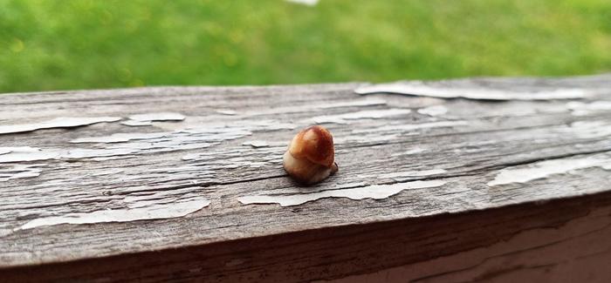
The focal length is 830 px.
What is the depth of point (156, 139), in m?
0.258
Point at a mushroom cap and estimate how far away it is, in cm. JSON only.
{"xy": [313, 145], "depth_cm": 24.5}
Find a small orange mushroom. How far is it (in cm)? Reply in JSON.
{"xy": [311, 156], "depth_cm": 24.4}
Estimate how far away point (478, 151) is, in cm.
28.0
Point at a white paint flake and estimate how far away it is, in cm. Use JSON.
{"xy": [470, 91], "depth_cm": 31.9}
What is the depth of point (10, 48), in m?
0.423
